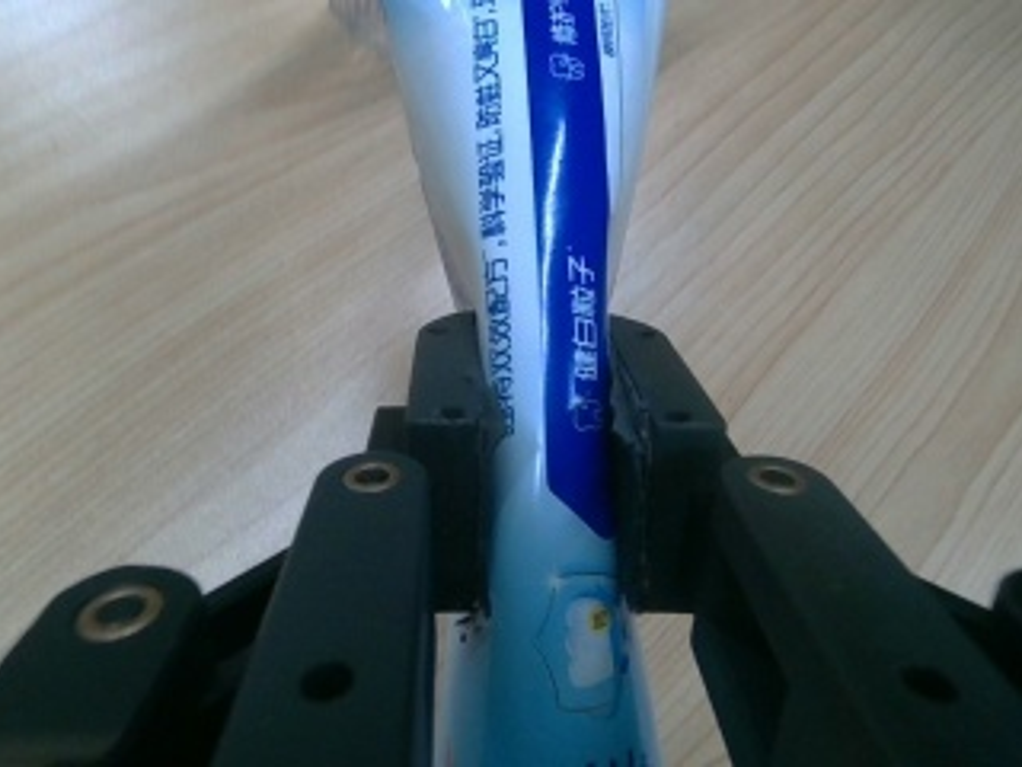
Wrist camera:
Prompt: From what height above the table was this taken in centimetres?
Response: It's 18.6 centimetres up.

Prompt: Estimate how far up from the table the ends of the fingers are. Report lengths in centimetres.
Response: I'd estimate 8.4 centimetres.

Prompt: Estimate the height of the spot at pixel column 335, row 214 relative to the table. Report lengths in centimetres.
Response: Its height is 0.0 centimetres.

